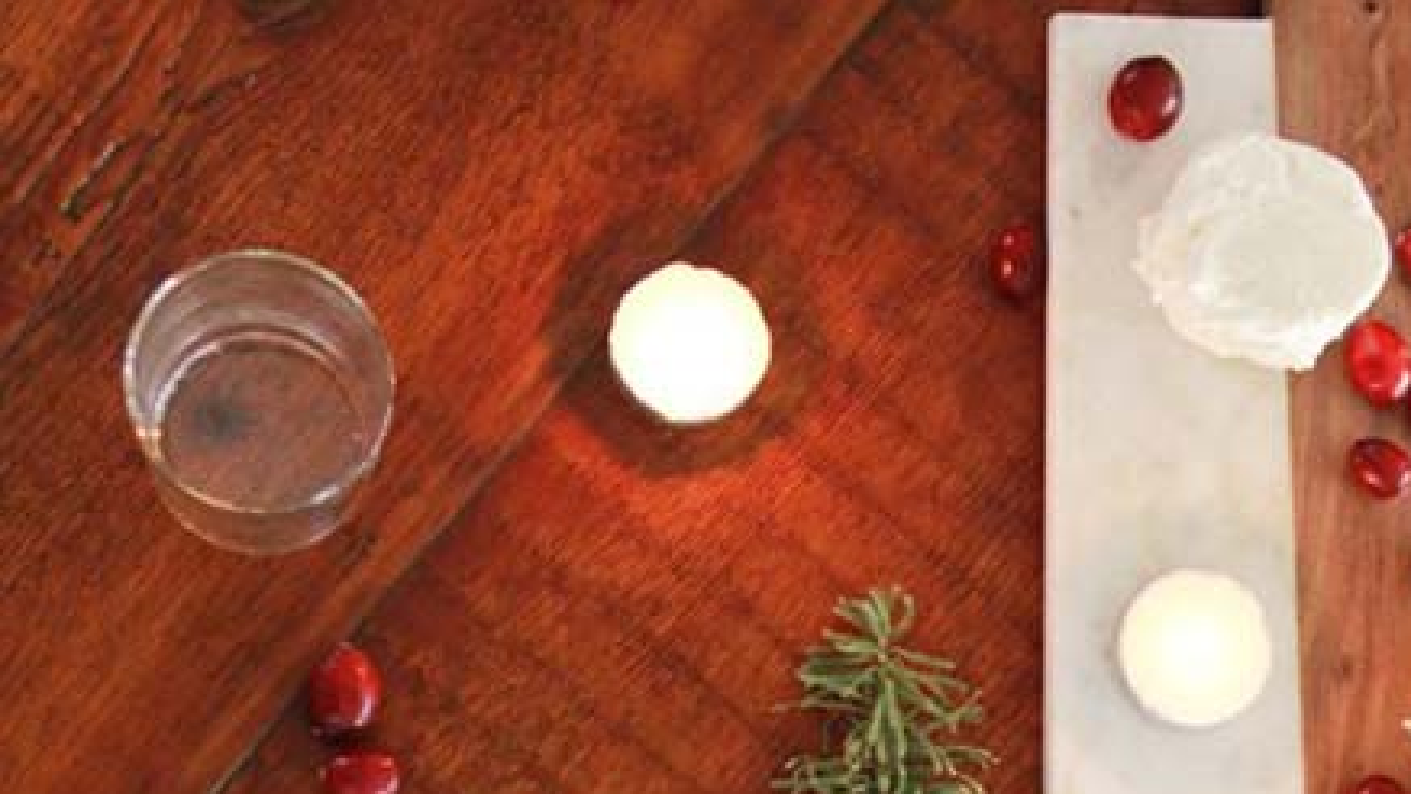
What's the distance to the soft white cheese at pixel [1264, 250] from the camera position? -> Approx. 1035 mm.
How about the drinking glass at pixel [256, 398], does it exceed 25 mm across? -> Yep.
I'm about to grab the soft white cheese at pixel [1264, 250]. How wide is it? -> Approx. 58 mm.
I'd like the distance from the camera to the drinking glass at pixel [256, 398]. -> Approx. 1027 mm.
